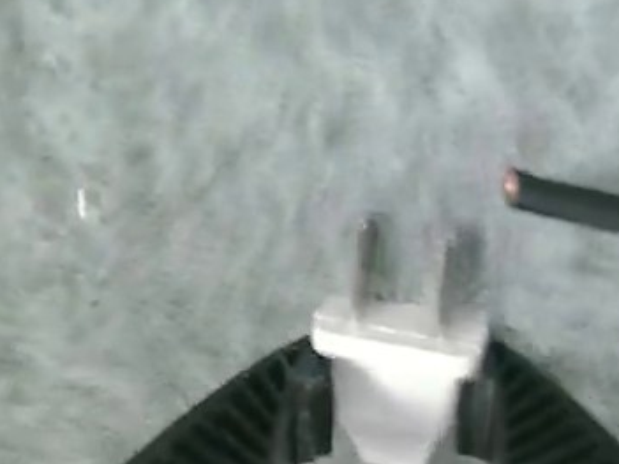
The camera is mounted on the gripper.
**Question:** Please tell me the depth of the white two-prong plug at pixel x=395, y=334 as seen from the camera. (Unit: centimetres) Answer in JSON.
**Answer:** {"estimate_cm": 12.0}

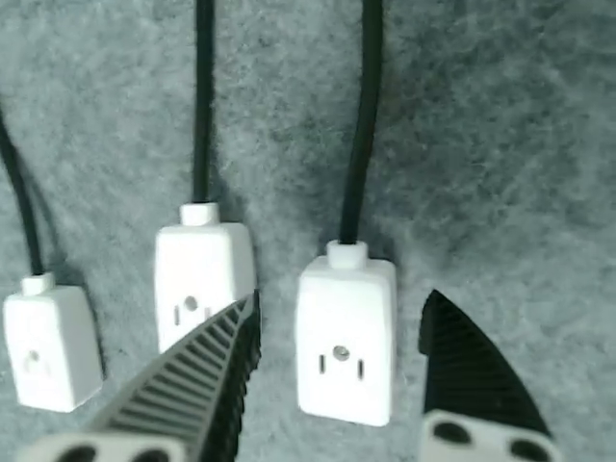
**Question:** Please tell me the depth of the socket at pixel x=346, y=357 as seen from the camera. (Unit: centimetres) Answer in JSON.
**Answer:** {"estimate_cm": 12.9}

